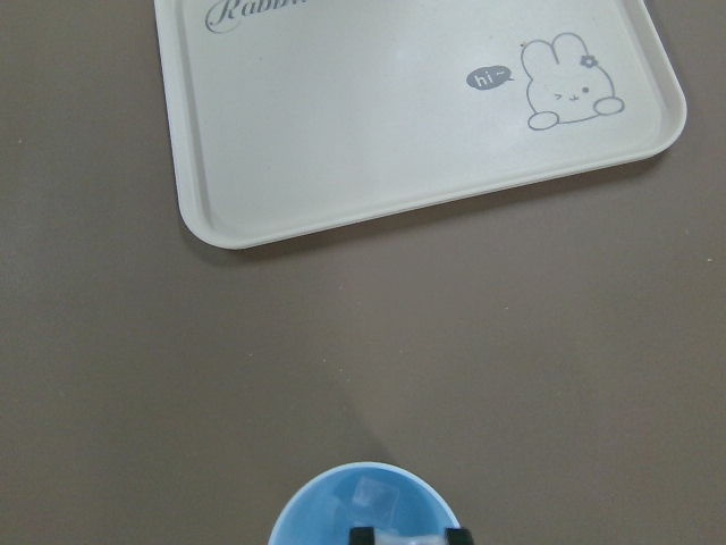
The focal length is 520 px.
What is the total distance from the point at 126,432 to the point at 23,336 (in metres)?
0.088

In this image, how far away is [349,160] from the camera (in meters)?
0.325

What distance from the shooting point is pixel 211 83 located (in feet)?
1.132

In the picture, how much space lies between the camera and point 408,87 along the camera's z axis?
0.335m

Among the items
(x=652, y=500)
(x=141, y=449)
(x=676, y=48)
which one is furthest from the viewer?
(x=676, y=48)

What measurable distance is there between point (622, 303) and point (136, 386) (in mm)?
278

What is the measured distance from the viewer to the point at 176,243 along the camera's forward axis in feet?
1.049

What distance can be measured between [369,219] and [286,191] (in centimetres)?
5.5

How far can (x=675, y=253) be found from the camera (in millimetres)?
298

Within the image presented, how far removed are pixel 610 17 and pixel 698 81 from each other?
6.8 centimetres

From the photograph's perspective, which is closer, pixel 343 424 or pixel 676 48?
pixel 343 424

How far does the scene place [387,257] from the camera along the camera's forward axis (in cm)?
30.9

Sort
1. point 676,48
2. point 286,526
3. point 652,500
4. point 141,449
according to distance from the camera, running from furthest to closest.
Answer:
point 676,48
point 141,449
point 652,500
point 286,526

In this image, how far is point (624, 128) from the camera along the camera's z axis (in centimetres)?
31.7

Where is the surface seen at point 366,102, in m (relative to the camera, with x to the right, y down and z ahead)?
(0.002, -0.107, 0.334)

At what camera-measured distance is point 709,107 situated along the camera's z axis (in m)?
0.319

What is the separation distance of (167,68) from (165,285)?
0.147 metres

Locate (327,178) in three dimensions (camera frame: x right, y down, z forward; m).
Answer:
(-0.023, -0.057, 0.322)

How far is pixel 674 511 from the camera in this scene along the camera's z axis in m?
0.265

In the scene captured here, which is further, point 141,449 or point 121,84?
point 121,84

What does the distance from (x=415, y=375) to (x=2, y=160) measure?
0.984ft

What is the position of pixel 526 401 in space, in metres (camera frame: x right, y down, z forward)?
(0.088, 0.070, 0.283)
